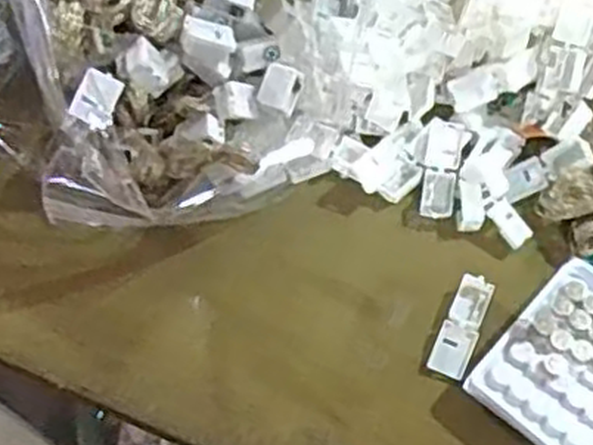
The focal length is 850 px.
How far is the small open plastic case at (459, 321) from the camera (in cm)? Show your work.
Opposite edges: (482, 275), (442, 377)
Actual size ≈ 5.8 cm
Apparent size = √((482 - 442)² + (377 - 275)²) = 110 px
Depth = focal length · actual size / apparent size = 850 · 5.8 / 110 = 44.8 cm
